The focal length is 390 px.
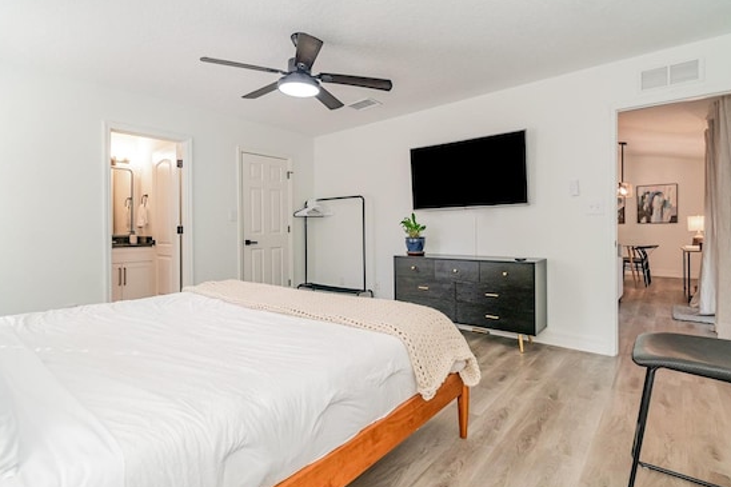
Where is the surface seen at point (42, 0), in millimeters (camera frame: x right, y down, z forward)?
(-1844, -1385, 2197)

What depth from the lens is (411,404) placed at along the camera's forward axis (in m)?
1.70

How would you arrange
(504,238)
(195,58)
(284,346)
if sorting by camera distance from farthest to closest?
(504,238), (195,58), (284,346)

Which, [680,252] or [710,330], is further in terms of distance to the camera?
[680,252]

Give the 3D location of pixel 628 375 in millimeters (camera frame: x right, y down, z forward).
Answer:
(1913, 957, 2863)

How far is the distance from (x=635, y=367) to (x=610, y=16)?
250cm

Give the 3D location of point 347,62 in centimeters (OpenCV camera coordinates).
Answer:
(-14, -142, 303)

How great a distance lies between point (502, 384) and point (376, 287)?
98.0 inches

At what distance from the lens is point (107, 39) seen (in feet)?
8.72

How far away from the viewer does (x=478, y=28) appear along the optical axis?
2.57 m

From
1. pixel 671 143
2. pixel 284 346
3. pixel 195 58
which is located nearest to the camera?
pixel 284 346

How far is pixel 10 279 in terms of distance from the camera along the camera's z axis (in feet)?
10.1

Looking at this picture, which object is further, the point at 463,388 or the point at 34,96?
the point at 34,96

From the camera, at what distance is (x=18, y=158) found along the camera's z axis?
3094 millimetres

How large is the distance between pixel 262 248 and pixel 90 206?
188cm

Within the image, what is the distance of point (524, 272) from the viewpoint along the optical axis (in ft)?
11.1

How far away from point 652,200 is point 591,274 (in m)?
5.54

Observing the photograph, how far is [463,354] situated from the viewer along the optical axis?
1.96 meters

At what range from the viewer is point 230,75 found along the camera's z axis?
332 cm

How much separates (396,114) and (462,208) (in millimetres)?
1365

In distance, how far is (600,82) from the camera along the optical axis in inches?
129

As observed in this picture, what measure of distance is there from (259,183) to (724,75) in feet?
14.6

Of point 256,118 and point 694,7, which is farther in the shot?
point 256,118
